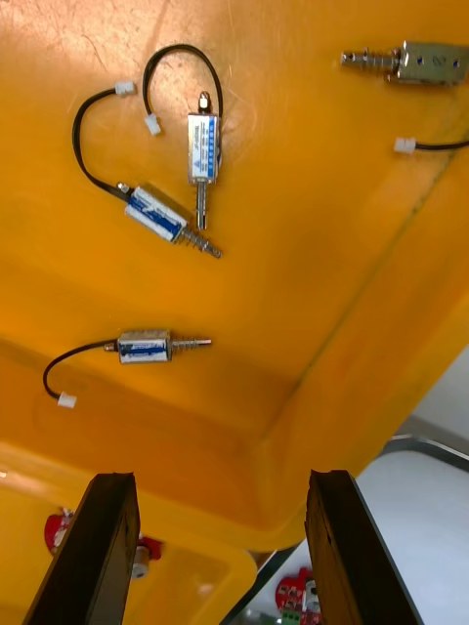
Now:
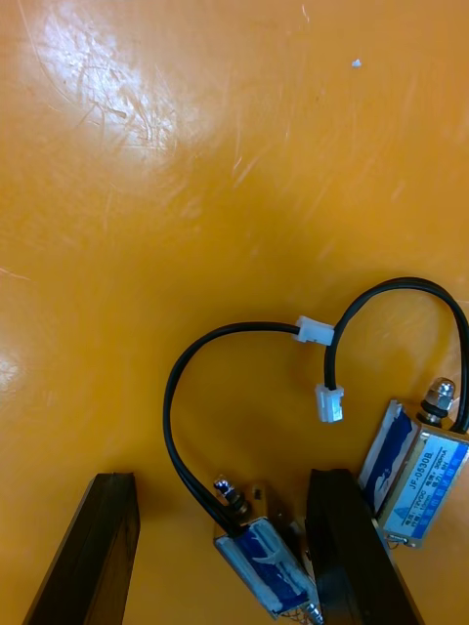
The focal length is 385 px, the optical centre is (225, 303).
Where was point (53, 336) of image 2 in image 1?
[20, 127]
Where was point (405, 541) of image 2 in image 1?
[206, 180]
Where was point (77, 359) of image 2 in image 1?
[35, 137]
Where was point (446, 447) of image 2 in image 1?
[203, 121]
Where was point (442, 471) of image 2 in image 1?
[207, 135]
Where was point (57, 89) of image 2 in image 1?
out of view
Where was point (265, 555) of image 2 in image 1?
[147, 206]
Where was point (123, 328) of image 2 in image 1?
[49, 113]
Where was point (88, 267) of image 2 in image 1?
[23, 85]
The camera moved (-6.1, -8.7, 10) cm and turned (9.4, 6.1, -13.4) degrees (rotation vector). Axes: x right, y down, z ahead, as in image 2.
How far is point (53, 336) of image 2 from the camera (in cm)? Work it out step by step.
Match in image 1: (20, 127)
Lens distortion: small
Corrected for the turn = (20, 127) rotated by (-9.4, -6.1, 13.4) degrees = (21, 145)
Disparity in y = 145 - 336 = -191 px
Pixels from centre = 145 - 303 = -158 px
Depth = (focal length * move down - pixels from centre * move ahead) / disparity = (385 * (-8.7) - (-158) * 10) / (-191) = (-3349.5 - (-1580)) / (-191) = -1769.5 / (-191) = 9.3 cm
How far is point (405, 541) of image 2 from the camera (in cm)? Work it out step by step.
Match in image 1: (206, 180)
Lens distortion: small
Corrected for the turn = (206, 180) rotated by (-9.4, -6.1, 13.4) degrees = (187, 240)
Disparity in y = 240 - 541 = -301 px
Pixels from centre = 240 - 303 = -63 px
Depth = (focal length * move down - pixels from centre * move ahead) / disparity = (385 * (-8.7) - (-63) * 10) / (-301) = (-3349.5 - (-630)) / (-301) = -2719.5 / (-301) = 9.0 cm
